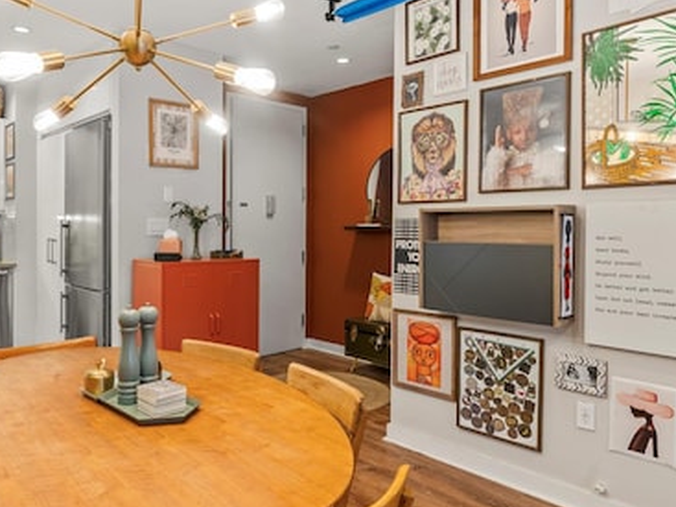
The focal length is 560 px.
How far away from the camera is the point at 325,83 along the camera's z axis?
17.5 ft

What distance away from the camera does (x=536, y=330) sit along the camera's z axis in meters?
2.87

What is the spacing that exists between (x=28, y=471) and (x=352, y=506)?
1.77 m

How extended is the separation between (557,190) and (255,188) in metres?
3.13

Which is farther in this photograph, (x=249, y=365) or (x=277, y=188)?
(x=277, y=188)

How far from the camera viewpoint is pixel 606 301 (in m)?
2.62

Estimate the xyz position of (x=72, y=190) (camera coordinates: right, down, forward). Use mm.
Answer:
(-2270, -536, 4514)

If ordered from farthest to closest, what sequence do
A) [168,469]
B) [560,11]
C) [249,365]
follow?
[560,11] > [249,365] > [168,469]

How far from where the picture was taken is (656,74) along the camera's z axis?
2.45 metres

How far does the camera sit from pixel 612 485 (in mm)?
2649

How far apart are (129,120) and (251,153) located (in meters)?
1.45

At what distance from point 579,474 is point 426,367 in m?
0.89

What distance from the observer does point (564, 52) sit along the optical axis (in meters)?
2.71

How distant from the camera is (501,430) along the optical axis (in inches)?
118

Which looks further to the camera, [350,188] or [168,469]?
[350,188]

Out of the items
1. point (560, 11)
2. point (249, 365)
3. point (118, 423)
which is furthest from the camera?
point (560, 11)

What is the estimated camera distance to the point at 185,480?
1.22m

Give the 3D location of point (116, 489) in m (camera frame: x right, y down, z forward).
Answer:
(-0.47, 0.50, 1.15)

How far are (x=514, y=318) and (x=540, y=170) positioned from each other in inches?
28.3

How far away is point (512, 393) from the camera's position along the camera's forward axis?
9.66 feet

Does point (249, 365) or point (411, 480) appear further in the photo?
point (411, 480)

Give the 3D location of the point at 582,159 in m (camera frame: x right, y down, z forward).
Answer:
(1.09, -0.43, 2.69)

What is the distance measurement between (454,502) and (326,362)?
8.72 ft
